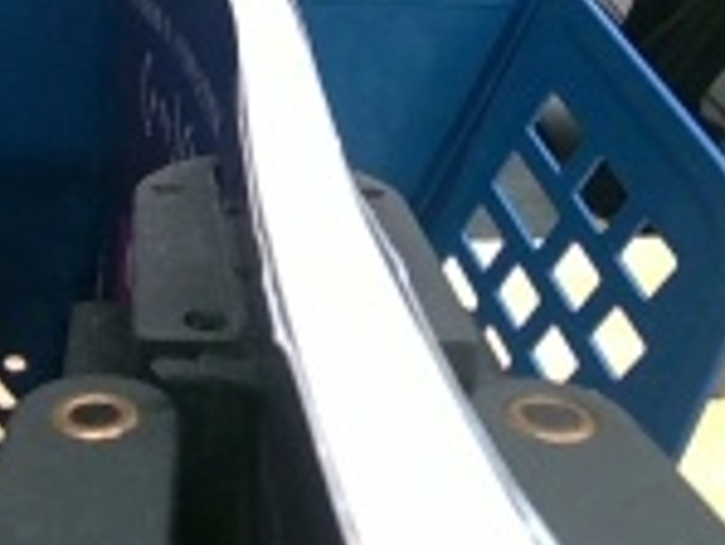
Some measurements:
Guess how far point (206, 454) is from the lens. Report lengths in cm.
8
Guess how far point (678, 503) is from the lens. Report lengths in cm.
7
Guess how far point (172, 289) is from the lens. Report lengths in cm.
9
